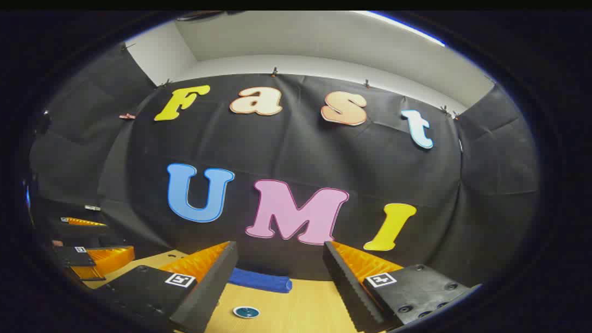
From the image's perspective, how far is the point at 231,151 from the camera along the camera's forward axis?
60.7 cm

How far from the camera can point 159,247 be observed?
54.7cm

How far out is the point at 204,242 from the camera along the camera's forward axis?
0.571m

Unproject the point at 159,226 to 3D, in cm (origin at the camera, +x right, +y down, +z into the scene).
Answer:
(-70.7, 32.4, 56.5)

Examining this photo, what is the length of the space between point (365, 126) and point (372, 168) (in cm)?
20.4

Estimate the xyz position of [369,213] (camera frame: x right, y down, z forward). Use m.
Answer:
(0.306, 0.206, 0.600)

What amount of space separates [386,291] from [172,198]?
80.8 centimetres

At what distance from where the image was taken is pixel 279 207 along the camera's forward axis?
0.590 meters

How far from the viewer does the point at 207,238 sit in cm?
57.3

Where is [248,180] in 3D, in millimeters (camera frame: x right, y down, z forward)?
(-177, 57, 598)

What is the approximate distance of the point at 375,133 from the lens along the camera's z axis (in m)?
0.630

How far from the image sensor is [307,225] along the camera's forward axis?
1.932 feet

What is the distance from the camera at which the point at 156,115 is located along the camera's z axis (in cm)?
54.2

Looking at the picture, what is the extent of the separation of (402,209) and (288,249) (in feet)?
1.799

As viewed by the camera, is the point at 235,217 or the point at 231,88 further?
the point at 231,88

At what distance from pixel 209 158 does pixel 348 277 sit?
0.663m

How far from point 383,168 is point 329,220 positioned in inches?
12.96

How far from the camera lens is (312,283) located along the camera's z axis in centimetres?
65.1

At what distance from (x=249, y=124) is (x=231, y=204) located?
366mm

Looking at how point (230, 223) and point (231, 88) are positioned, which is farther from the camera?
point (231, 88)
